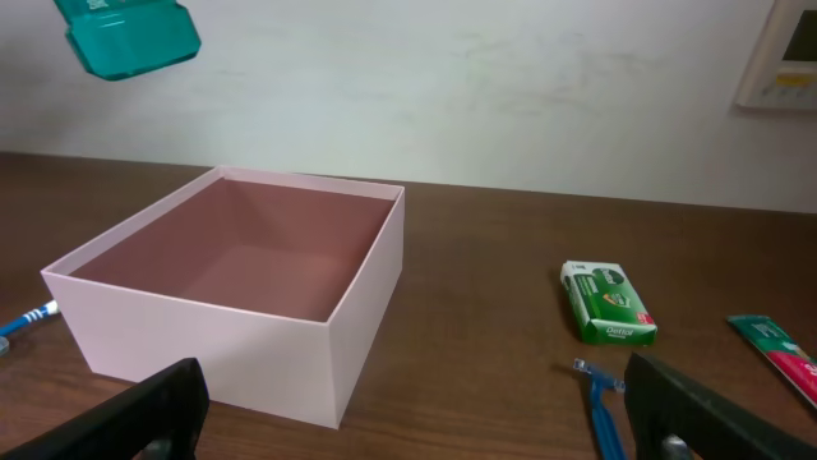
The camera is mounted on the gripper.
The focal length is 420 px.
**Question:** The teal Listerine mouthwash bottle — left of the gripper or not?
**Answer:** yes

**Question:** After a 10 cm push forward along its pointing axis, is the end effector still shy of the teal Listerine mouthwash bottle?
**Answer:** yes

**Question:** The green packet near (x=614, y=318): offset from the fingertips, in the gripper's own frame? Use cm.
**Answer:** 16.9 cm to the right, 13.4 cm down and 20.4 cm forward

